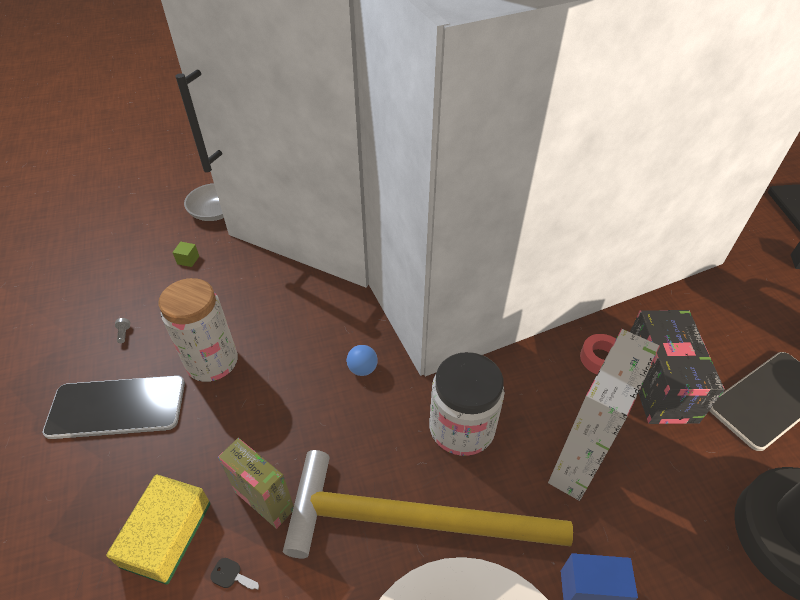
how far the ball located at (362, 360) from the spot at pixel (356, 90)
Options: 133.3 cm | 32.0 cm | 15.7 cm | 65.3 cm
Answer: 32.0 cm
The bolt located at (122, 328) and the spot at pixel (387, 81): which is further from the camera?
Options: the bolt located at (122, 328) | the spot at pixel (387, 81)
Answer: the bolt located at (122, 328)
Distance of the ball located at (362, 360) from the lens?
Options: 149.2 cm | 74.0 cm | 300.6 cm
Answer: 74.0 cm
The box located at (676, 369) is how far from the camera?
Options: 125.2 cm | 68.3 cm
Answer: 68.3 cm
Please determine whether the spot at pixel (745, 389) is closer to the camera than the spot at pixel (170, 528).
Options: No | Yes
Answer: No
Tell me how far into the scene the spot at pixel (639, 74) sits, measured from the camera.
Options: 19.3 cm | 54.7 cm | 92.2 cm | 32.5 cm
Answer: 54.7 cm
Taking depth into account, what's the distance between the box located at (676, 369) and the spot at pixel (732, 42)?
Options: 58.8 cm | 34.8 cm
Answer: 34.8 cm
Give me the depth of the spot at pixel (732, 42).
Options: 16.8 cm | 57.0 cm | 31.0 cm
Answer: 57.0 cm
